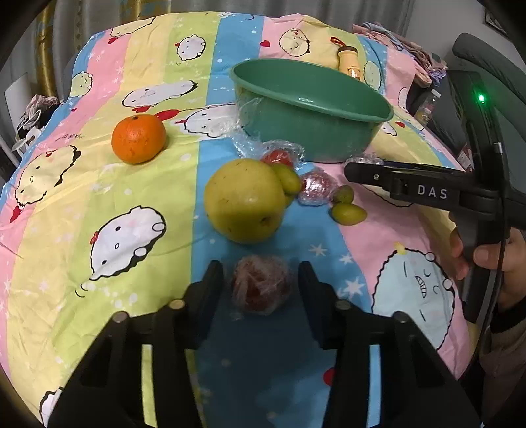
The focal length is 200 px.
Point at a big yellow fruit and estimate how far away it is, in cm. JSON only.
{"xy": [243, 194], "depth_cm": 11.5}
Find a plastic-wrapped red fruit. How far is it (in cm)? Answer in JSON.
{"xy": [274, 156], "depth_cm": 16.5}
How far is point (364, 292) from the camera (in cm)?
12.3
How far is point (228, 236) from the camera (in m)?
0.13
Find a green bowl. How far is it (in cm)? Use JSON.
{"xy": [313, 106], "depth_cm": 14.1}
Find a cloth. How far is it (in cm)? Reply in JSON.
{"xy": [99, 235], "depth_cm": 13.0}
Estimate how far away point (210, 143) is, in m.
0.21
